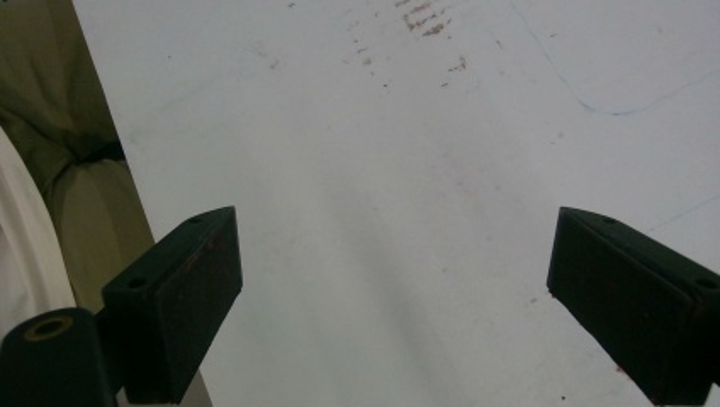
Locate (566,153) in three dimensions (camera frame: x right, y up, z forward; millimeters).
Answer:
(138, 33, 244)

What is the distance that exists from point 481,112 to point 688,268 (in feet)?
0.660

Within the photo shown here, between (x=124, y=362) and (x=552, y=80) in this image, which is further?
(x=552, y=80)

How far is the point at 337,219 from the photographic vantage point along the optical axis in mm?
242

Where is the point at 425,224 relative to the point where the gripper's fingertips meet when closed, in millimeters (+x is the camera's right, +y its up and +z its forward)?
(34, -8, 126)

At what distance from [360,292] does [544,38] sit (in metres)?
0.220

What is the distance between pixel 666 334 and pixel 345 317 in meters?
0.183

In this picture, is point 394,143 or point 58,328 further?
point 394,143

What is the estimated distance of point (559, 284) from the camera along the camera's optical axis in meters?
0.094

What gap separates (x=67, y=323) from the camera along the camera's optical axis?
6.0 cm

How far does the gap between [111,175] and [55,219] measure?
0.064m

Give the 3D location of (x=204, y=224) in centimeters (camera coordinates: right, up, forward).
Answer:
(-3.6, -0.5, 8.5)

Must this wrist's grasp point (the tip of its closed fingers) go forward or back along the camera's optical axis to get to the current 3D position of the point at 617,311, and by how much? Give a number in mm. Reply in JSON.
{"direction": "back", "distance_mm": 37}

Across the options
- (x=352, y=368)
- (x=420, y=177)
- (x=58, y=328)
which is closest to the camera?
(x=58, y=328)

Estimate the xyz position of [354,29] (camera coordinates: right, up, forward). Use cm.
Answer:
(-0.4, 12.7, 27.0)

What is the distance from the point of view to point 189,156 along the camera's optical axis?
0.256 meters

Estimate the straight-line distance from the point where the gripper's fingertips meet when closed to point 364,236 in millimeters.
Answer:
128

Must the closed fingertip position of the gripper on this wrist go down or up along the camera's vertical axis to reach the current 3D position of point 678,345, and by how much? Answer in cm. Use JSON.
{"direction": "down", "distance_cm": 1.8}

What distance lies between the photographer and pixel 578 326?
0.730 ft

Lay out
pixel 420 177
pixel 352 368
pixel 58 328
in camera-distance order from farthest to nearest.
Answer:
pixel 420 177
pixel 352 368
pixel 58 328

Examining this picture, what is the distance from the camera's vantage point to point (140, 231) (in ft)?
1.161

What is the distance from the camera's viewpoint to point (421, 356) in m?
0.223

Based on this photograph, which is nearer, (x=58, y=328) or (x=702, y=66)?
(x=58, y=328)

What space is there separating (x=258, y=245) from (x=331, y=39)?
156mm

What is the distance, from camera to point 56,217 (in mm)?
338

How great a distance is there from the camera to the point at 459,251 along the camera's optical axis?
23.4 cm

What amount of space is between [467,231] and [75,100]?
0.425 metres
